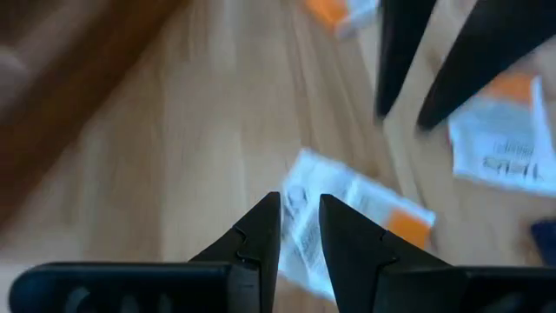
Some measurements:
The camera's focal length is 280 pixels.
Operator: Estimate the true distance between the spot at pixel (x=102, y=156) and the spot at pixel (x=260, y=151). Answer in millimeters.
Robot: Approximately 87 millimeters.
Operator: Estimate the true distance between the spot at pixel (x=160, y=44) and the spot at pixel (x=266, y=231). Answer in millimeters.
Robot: Approximately 166 millimeters.
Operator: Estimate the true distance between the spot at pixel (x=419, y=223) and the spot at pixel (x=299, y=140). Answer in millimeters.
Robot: Approximately 80 millimeters.
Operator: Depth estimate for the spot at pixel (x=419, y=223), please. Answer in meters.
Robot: That's 0.150 meters.
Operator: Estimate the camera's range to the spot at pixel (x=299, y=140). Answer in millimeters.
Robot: Roughly 168 millimeters from the viewpoint.
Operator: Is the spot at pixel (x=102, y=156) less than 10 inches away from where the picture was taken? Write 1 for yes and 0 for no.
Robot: 1
